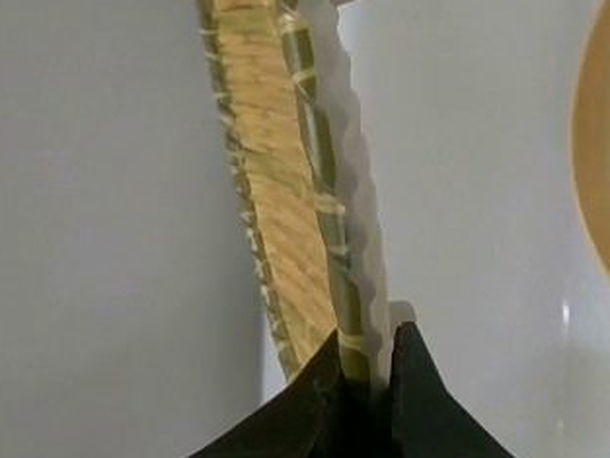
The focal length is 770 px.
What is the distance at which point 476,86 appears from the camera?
361mm

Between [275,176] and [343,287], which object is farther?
[275,176]

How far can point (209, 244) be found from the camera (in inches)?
31.57

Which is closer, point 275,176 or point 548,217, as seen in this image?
point 275,176

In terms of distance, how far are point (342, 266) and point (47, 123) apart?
2.206 ft

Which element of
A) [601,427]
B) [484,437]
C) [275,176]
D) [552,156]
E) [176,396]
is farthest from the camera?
[176,396]

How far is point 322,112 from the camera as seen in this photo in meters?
0.12

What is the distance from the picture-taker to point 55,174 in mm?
743

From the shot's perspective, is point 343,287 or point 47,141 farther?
point 47,141

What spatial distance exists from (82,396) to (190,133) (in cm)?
27.5

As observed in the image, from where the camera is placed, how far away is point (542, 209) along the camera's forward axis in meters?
0.38

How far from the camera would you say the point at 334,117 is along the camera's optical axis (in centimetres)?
11.8

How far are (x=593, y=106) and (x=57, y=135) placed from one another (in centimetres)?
56.0

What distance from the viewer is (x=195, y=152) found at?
0.80 meters

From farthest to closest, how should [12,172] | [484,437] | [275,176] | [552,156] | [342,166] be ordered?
[12,172]
[552,156]
[275,176]
[342,166]
[484,437]

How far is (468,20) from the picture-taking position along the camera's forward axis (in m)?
0.36

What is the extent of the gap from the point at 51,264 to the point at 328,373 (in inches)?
26.42

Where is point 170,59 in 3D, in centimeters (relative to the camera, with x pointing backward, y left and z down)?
(-78.6, 13.1, -16.8)

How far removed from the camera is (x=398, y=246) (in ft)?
1.14

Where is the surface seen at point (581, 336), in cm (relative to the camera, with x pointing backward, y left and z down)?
(-35.8, -13.4, 5.2)

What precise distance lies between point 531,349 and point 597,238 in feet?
0.33

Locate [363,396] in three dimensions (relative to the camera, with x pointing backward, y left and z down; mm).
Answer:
(-109, -9, 24)

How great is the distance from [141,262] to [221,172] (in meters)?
0.12
